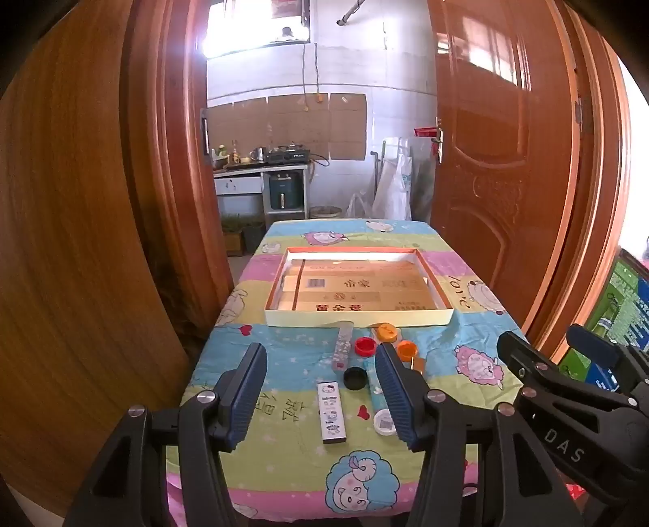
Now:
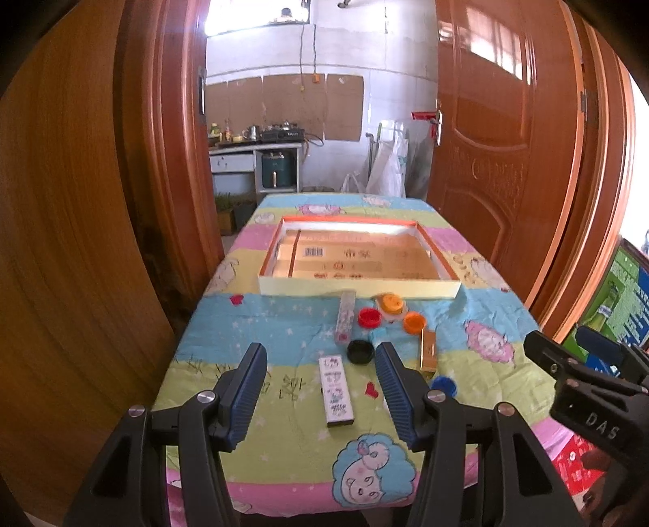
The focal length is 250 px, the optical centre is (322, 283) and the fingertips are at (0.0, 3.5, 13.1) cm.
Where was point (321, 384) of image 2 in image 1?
[319, 407]
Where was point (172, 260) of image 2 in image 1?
[184, 288]
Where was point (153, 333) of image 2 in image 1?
[169, 357]
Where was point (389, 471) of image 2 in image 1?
[375, 483]
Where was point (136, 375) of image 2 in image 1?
[156, 397]
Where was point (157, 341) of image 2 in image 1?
[174, 366]
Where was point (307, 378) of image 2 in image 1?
[307, 402]
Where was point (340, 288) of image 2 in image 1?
[339, 320]
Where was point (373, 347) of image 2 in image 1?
[367, 373]
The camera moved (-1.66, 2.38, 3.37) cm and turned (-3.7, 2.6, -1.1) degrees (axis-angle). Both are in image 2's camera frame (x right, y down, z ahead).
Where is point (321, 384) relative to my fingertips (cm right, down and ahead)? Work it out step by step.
Same point in image 1: (319, 407)
Lens distortion: small
With the camera's turn undone = (319, 407) rotated by (3.7, -2.6, 1.1) degrees = (306, 387)
Shift in x = 306 - 321 = -15 px
Pixels from centre = 306 - 322 = -16 px
Depth = (focal length * move right - pixels from centre * move ahead) / shift = (250 * (-1.66) - (-16) * 3.37) / (-15) = (-415 - (-53.92)) / (-15) = -361.08 / (-15) = 24.1 cm
Right of the camera: about -0.1 cm
Down from the camera: about 10.3 cm
From the fingertips = (right, down, depth) - fingertips = (-0.1, 10.3, 24.1) - (0.0, 3.5, 13.1) = (-0.1, 6.8, 11.0) cm
Would closing now pinch that exact spot? no
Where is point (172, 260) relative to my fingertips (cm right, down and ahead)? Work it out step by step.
Same point in image 1: (184, 288)
Lens distortion: too large to triangulate
Estimated depth: about 29.4 cm
Right of the camera: about -20.4 cm
Down from the camera: about -3.1 cm
From the fingertips = (right, down, depth) - fingertips = (-20.4, -3.1, 29.4) - (0.0, 3.5, 13.1) = (-20.4, -6.6, 16.3) cm
Would closing now pinch that exact spot? no
